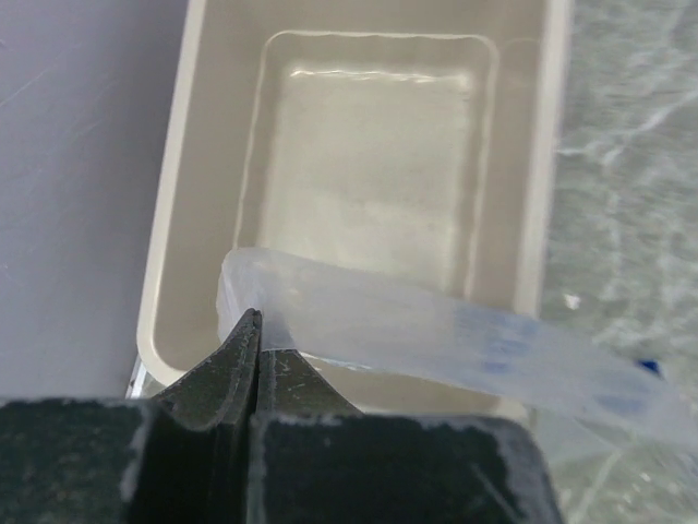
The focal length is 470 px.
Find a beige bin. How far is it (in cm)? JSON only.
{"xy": [362, 130], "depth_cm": 40.4}
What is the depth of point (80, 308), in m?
0.37
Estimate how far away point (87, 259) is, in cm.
35.9
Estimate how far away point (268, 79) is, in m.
0.40
